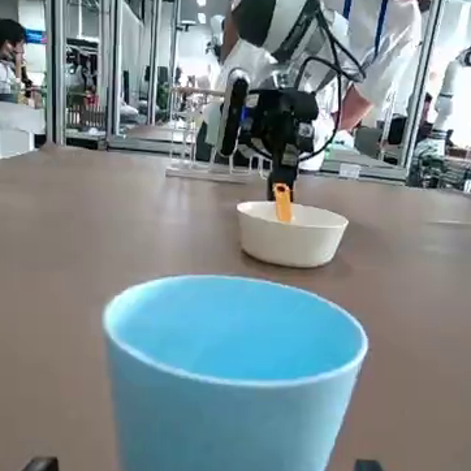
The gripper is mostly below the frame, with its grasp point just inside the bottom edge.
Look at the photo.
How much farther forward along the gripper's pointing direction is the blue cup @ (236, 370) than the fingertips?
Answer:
0.032 m
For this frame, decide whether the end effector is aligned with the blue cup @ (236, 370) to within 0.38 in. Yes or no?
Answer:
no
